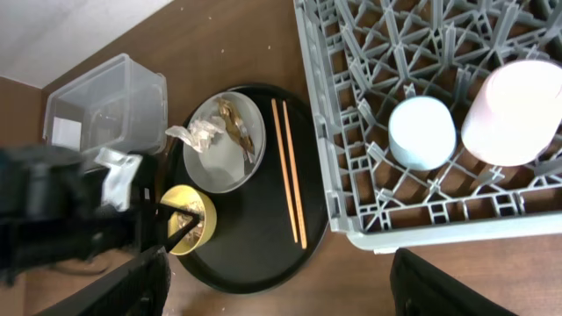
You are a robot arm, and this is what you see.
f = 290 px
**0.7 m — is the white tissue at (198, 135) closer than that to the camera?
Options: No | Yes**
Yes

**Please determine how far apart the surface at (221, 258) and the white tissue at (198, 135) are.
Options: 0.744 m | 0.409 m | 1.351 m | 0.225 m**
0.225 m

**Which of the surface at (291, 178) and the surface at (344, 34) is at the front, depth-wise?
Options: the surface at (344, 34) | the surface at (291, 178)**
the surface at (344, 34)

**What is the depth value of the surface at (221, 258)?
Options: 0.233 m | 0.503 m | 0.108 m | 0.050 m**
0.503 m

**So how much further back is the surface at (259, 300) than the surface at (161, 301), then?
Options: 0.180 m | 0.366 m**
0.366 m

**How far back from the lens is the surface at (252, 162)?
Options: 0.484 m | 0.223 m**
0.484 m

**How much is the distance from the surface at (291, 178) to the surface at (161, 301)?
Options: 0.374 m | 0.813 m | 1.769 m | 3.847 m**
0.374 m

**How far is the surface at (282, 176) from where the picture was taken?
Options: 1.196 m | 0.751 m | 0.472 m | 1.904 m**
0.472 m

